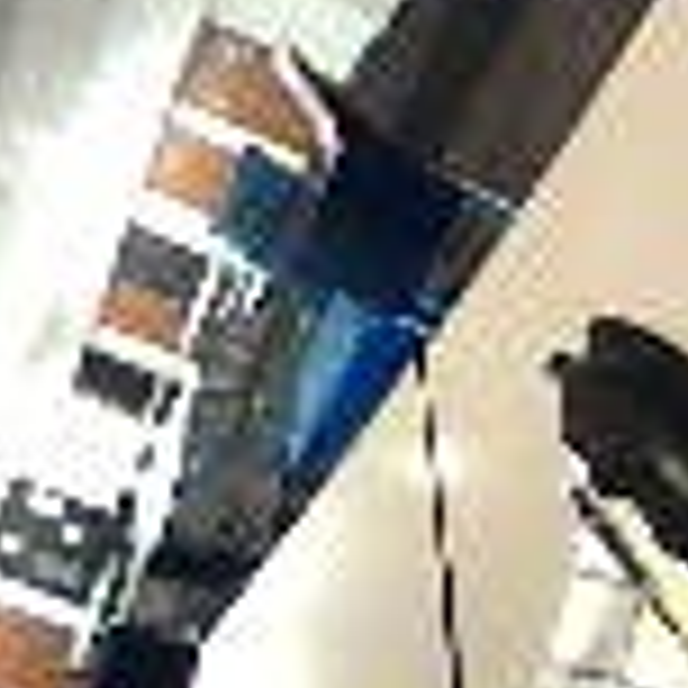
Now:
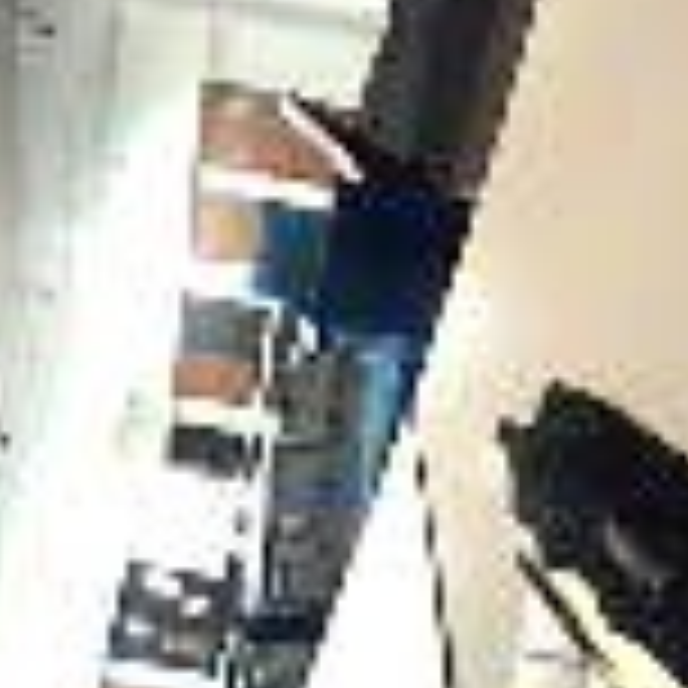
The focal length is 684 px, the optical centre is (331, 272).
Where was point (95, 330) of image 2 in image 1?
[36, 239]
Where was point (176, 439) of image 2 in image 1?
[87, 365]
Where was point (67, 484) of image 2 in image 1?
out of view
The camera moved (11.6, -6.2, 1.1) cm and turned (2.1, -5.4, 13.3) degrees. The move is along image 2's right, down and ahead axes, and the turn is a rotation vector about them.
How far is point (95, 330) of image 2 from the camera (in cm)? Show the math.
Same point in image 1: (36, 239)
Lens distortion: too large to triangulate
Depth by eye ≈ 609.9 cm
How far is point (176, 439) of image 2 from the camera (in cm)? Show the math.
Same point in image 1: (87, 365)
Lens distortion: too large to triangulate
Depth by eye ≈ 629.0 cm
